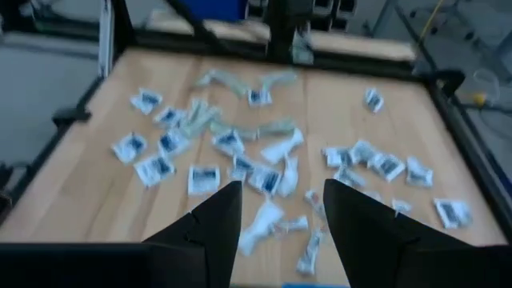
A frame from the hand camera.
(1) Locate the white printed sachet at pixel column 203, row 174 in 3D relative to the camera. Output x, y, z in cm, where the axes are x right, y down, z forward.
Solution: (-8.5, 4.6, 41.2)
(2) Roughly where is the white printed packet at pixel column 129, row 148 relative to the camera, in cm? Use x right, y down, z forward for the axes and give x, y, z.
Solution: (-21.4, 0.4, 43.2)
